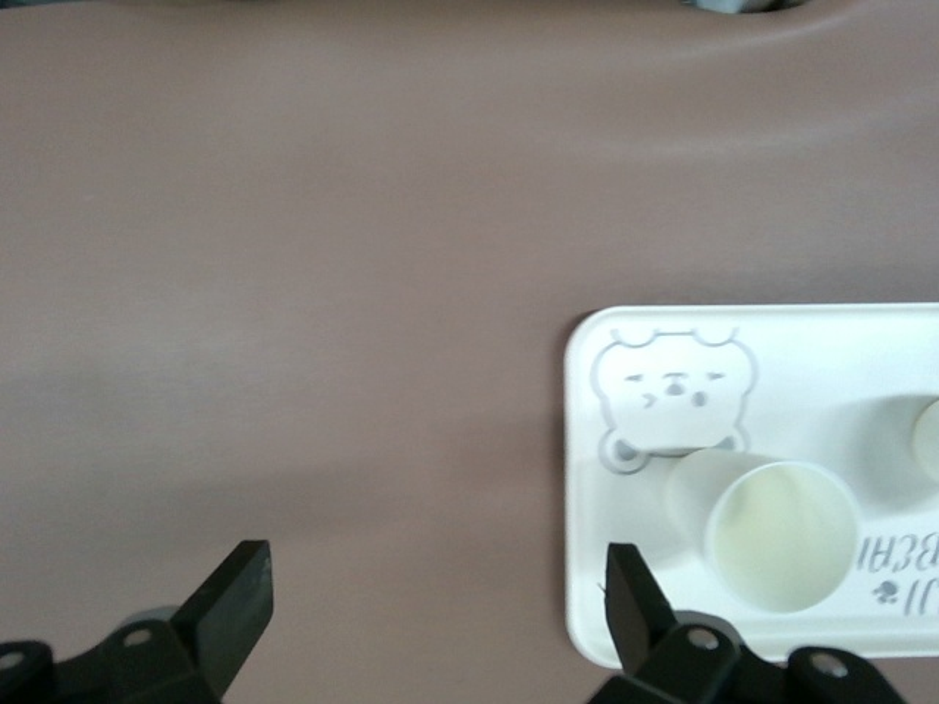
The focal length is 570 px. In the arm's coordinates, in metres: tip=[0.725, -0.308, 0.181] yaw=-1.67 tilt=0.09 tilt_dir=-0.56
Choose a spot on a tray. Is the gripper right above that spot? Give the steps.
Tray: at (826, 385)
Spot straight below the gripper: (446, 457)
Error right in the image ≈ 0.240 m
Error up in the image ≈ 0.039 m
Image right, in the arm's axes = (cos(yaw), sin(yaw)) = (cos(-1.67), sin(-1.67)) = (-0.099, -0.995)
Image up, in the arm's axes = (-sin(yaw), cos(yaw)) = (0.995, -0.099)
Move = error right × image right + error up × image up = 0.240 × (-0.099, -0.995) + 0.039 × (0.995, -0.099) = (0.015, -0.243) m
New position = tip + move = (0.725, -0.308) + (0.015, -0.243) = (0.740, -0.551) m
Distance to move = √(0.015² + (-0.243)²) = 0.243 m
Lined up (within 0.02 m)? 0.243 ≥ 0.02, so no
